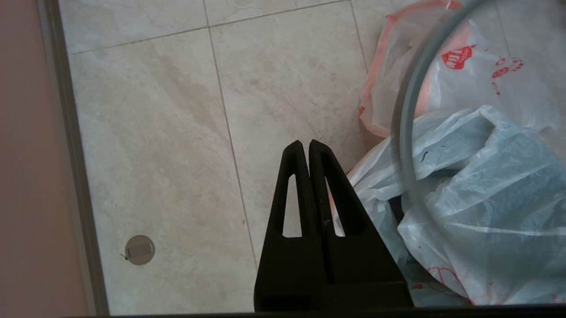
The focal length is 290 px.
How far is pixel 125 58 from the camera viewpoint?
24.57 inches

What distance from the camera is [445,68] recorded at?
0.31 meters

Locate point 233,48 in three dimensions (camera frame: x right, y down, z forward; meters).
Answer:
(-0.108, -0.247, 0.617)

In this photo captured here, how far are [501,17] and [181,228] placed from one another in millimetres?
783

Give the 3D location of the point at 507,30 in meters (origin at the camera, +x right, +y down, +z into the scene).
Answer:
(0.452, -0.269, 0.576)

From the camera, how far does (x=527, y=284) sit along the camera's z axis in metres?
0.31

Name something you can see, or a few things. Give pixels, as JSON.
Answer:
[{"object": "full trash bag", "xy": [482, 198]}]

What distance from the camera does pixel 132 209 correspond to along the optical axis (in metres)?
0.60

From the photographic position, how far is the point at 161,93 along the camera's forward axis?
61.5cm

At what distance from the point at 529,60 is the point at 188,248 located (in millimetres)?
787

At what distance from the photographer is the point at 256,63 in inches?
24.12

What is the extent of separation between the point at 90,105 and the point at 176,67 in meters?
0.20

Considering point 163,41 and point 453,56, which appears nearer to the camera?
point 453,56

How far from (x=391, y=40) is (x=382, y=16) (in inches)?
5.08

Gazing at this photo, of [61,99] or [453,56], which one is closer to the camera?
[453,56]

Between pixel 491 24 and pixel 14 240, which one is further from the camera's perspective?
pixel 491 24

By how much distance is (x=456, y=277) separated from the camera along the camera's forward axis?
32.6 centimetres

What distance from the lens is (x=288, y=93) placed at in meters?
0.60
